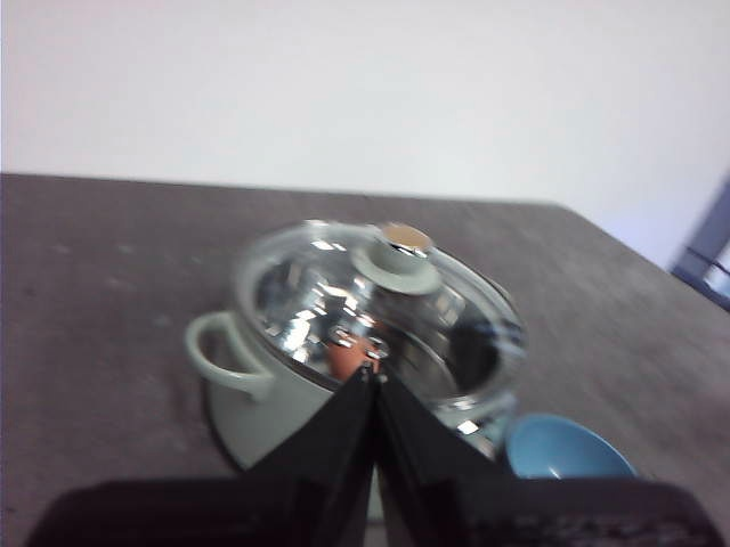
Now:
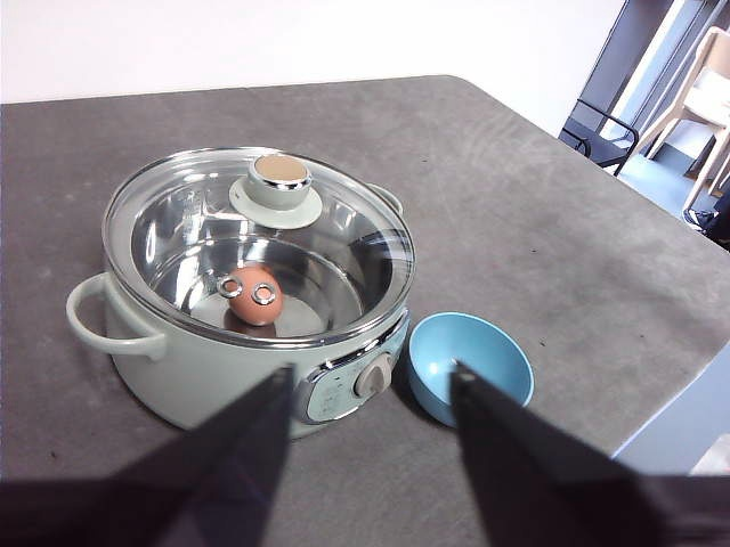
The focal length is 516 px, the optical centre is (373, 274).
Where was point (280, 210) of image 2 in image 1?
[398, 274]
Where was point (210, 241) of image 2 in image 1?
[321, 308]
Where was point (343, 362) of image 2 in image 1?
hidden
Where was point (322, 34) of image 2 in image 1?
[438, 153]
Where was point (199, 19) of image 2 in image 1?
[333, 129]
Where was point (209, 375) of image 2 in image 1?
hidden
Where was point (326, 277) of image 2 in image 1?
[422, 360]
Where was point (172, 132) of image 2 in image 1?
[293, 219]
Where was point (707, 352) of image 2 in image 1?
out of view
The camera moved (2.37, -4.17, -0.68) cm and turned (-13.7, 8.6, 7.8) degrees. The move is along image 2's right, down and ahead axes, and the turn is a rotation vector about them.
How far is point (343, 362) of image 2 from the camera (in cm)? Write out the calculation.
Match in image 1: hidden, so can't triangulate
Depth by eye ≈ 35.7 cm
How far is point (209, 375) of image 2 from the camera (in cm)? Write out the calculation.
Match in image 1: hidden, so can't triangulate
Depth by eye ≈ 34.6 cm
